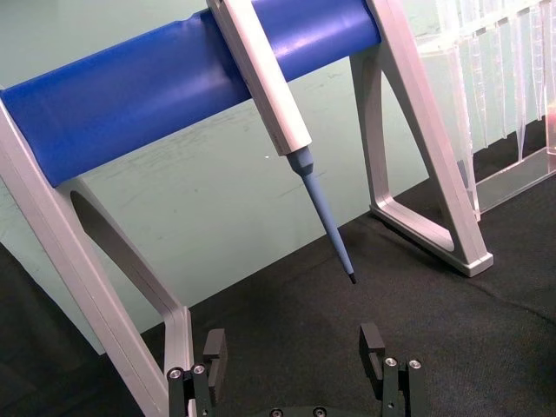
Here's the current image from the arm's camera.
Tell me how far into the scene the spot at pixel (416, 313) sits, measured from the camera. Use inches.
11.4 in
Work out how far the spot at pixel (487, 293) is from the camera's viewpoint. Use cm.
28.1 cm
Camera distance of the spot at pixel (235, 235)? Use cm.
74.8 cm
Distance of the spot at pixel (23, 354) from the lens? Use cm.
54.7 cm
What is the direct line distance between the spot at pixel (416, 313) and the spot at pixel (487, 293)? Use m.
0.060 m
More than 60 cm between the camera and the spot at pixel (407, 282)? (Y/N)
N
